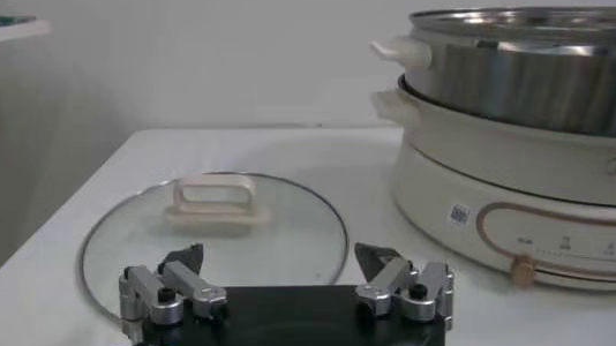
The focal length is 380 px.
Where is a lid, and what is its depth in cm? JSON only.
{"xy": [269, 231], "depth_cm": 42.3}
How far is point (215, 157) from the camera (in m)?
0.617
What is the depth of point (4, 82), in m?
0.729
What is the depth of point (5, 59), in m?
0.711
